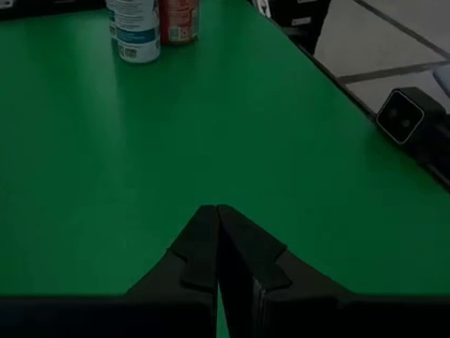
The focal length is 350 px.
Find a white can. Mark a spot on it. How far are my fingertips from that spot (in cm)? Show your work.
Where the fingertips would meet: at (212, 223), depth ≈ 11.0 cm
White can: at (136, 52), depth ≈ 44.9 cm
Forward = object depth - fingertip depth = 44.9 - 11.0 = 33.9 cm
Right of the fingertips ≈ -6.7 cm
Down from the fingertips ≈ -16.1 cm
Total distance = √(forward² + right² + down²) = √(33.9² + (-6.7)² + (-16.1)²) = 38.1 cm
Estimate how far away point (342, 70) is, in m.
1.995
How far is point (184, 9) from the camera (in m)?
0.464
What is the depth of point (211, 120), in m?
0.387
